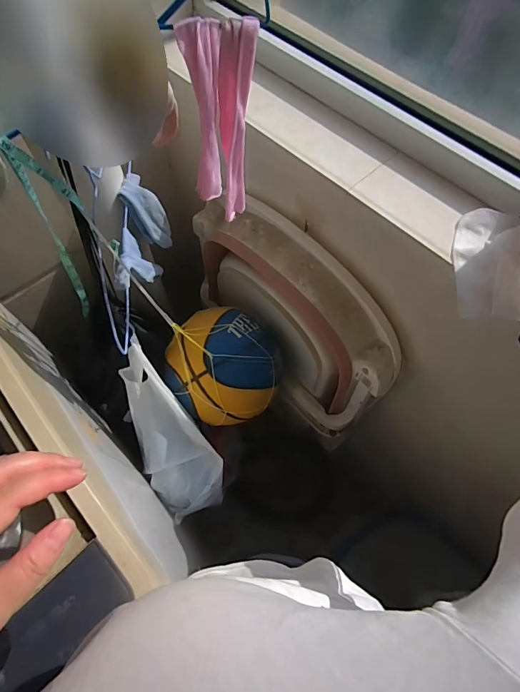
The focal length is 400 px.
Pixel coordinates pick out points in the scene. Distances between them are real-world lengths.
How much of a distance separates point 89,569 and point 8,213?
0.62m

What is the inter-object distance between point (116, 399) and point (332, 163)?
585 millimetres

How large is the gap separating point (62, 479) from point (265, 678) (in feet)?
0.51

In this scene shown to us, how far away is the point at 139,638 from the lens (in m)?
0.21

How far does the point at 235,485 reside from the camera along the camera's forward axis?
45.31 inches

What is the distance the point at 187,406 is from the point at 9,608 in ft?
1.65

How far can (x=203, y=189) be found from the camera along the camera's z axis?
43.7cm

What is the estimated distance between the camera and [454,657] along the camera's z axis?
0.15 m

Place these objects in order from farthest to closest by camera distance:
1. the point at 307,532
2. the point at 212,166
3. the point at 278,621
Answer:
the point at 307,532, the point at 212,166, the point at 278,621

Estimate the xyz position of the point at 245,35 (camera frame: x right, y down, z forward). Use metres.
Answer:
(-0.013, -0.267, 0.344)

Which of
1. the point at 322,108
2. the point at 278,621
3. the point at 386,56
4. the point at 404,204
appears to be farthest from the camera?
the point at 386,56

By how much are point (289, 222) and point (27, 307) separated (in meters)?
0.57

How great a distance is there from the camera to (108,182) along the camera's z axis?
60.8cm

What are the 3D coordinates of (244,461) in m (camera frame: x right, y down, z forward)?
(-0.045, 0.337, 1.169)

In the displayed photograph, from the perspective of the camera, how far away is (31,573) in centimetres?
22.3

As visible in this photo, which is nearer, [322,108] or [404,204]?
[404,204]

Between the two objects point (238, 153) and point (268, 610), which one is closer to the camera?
point (268, 610)

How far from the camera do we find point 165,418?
71.4cm

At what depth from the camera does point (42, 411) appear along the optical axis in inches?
18.17

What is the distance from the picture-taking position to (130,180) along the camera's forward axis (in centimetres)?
62.8

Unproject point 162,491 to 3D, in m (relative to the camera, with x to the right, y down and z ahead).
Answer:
(-0.185, 0.277, 0.761)

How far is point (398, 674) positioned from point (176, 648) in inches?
4.22

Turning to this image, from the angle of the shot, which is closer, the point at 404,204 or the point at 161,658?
the point at 161,658
